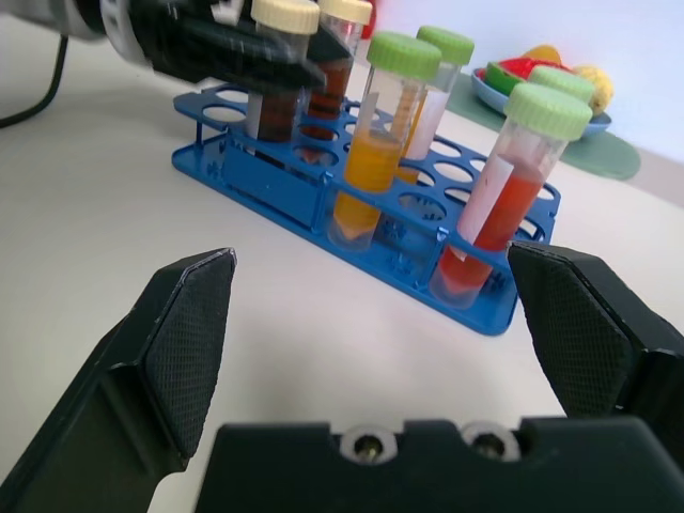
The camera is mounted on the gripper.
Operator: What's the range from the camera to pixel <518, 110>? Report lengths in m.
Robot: Roughly 0.178 m.
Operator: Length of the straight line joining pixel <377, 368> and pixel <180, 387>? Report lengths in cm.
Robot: I'd say 13.3 cm.
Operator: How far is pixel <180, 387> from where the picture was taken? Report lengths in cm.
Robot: Depth: 7.0 cm.
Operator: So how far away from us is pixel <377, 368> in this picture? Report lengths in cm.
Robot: 19.2 cm or so.
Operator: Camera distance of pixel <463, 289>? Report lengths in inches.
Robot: About 8.9 in.
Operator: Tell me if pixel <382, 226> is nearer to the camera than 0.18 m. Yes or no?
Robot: No.
